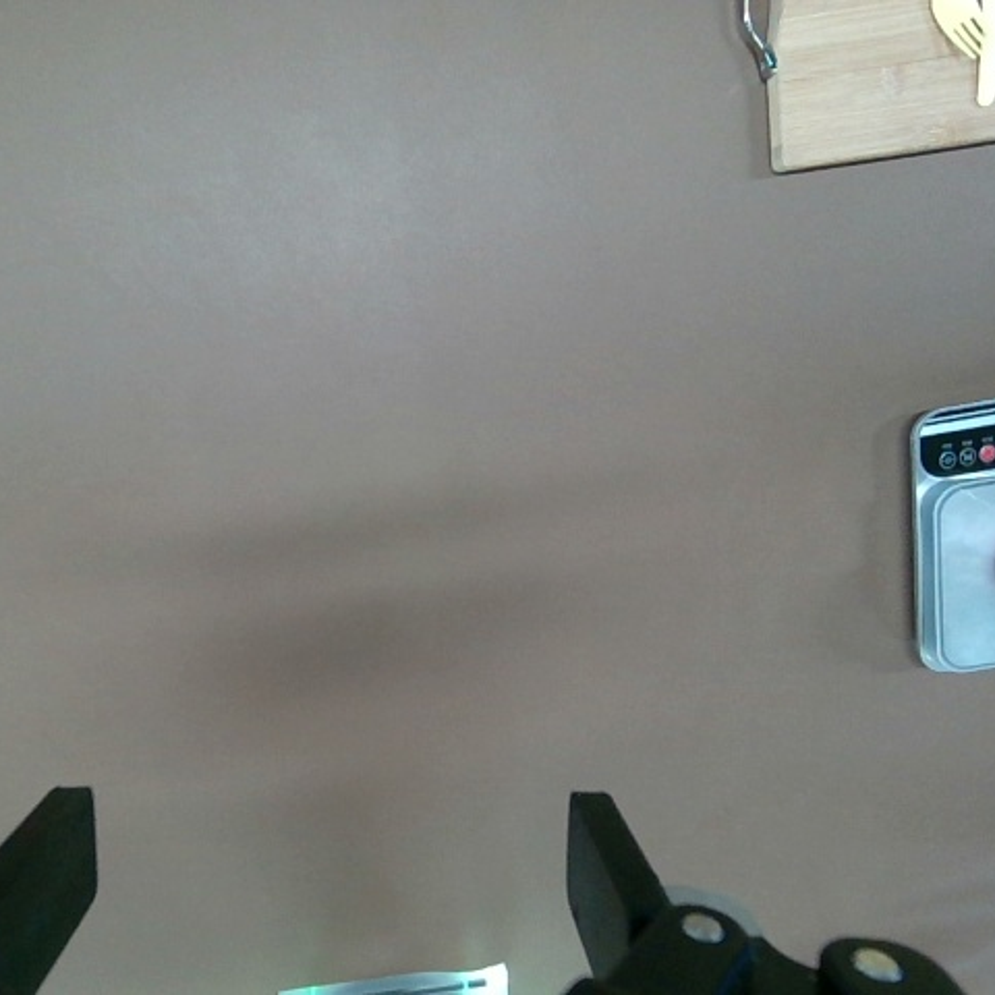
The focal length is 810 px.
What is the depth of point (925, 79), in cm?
53.6
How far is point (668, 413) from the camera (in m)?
0.577
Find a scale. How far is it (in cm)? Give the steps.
Pixel: (971, 560)
Endpoints: (975, 403), (975, 670)
Apparent size = 670 - 403 = 267 px
Actual size ~ 19.8 cm
Distance from the camera = focal length * actual size / apparent size = 810 * 19.8 / 267 = 60.1 cm
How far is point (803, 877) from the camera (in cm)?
66.0
